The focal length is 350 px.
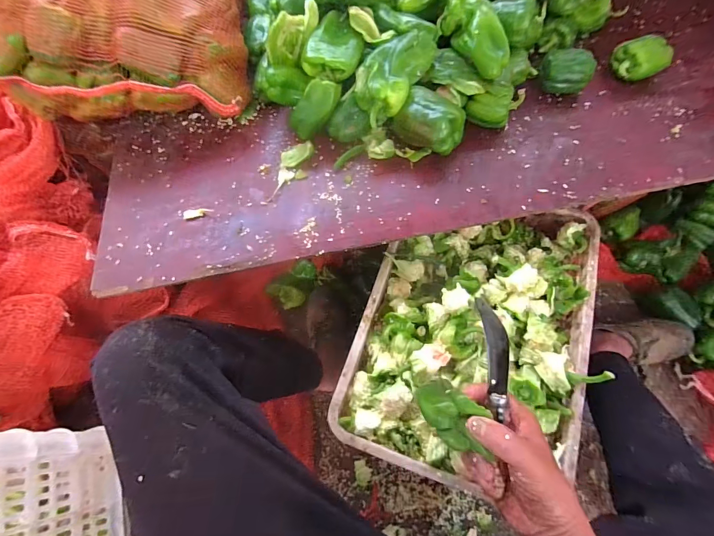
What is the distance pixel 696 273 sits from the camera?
0.835 m

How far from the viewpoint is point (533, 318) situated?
0.561 meters

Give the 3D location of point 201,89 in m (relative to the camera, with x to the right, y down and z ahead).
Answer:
(-0.285, -0.327, 0.650)

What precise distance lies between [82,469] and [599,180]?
0.989m

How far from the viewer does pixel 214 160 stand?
26.88 inches

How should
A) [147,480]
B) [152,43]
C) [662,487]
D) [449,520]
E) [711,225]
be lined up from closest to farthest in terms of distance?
[147,480]
[662,487]
[152,43]
[449,520]
[711,225]

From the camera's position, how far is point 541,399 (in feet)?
1.712

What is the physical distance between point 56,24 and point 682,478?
43.59 inches

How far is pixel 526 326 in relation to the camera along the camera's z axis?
0.568 metres

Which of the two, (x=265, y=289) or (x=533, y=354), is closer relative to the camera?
(x=533, y=354)

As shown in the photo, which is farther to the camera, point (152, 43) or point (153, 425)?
point (152, 43)

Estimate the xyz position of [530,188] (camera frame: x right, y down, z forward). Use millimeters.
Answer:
(298, -136, 609)

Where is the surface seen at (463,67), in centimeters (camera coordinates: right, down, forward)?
(19.1, -35.8, 63.2)

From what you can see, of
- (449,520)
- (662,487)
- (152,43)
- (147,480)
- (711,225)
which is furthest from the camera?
(711,225)

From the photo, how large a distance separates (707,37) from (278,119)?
904 millimetres

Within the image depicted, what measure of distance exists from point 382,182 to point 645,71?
0.542m

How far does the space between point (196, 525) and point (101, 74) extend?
70.0 cm

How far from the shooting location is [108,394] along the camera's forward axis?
39.6cm

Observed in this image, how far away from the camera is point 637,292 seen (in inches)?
33.39

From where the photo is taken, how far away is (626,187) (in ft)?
1.970

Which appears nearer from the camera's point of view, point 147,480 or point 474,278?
point 147,480

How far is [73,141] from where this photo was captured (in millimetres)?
812

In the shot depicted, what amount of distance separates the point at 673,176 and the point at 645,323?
1.113ft
